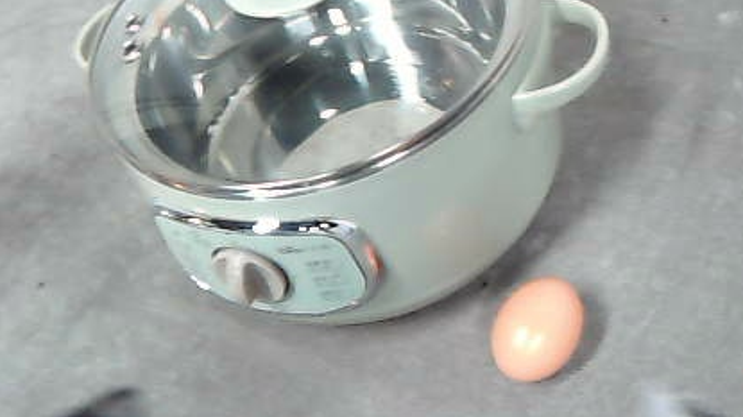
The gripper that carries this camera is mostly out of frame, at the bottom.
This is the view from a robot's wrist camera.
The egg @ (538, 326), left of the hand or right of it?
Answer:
right
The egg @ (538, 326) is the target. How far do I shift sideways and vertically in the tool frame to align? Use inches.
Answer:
2.5 to the right and 4.3 down
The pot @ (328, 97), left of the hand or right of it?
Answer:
left
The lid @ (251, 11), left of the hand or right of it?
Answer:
left
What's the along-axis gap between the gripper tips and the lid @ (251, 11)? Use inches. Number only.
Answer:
11.4
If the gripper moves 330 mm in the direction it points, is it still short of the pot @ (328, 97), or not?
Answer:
yep
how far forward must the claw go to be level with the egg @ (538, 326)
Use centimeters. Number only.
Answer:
24.8
